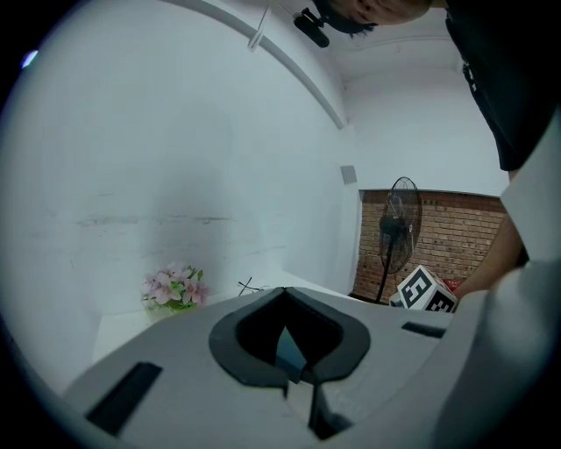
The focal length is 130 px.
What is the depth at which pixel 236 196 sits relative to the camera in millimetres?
504

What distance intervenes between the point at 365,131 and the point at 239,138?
60.62 inches

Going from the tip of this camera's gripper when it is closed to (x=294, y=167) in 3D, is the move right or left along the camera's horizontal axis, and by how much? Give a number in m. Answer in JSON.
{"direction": "right", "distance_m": 0.067}

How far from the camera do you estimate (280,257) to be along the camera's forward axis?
2.392 feet

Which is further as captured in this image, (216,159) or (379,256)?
(379,256)

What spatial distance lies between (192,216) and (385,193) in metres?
1.761

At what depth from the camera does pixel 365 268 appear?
1.437 meters

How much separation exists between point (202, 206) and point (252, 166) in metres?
0.271

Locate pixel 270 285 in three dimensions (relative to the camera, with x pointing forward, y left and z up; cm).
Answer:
(63.8, 5.6, -31.7)

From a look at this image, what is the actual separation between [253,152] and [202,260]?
486 mm

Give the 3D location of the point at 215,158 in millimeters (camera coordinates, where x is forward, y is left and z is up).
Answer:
(421, 239, 236)

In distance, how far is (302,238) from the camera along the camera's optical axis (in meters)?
0.871

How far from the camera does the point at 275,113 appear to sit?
0.593 metres

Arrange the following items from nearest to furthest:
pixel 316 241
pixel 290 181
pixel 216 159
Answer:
pixel 216 159
pixel 290 181
pixel 316 241

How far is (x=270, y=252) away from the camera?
0.667 metres

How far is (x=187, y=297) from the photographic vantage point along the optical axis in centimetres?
25.1

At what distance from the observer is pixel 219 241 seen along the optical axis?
1.543ft

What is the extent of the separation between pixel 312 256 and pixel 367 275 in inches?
40.26

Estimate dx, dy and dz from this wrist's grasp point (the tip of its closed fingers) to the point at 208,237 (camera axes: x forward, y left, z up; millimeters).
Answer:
(327, 270, 4)

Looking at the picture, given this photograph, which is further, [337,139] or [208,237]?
[337,139]

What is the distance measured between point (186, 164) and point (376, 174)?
159.9cm

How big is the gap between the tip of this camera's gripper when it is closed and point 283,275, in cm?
64.9

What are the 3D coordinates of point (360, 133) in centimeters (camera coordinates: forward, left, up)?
(124.0, -92.9, 105.5)

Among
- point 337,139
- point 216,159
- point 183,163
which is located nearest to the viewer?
point 183,163

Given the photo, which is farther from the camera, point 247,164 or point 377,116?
point 377,116

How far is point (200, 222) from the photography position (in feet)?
1.352

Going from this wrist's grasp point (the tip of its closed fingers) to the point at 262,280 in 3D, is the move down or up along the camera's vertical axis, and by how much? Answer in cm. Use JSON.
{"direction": "down", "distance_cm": 23.3}
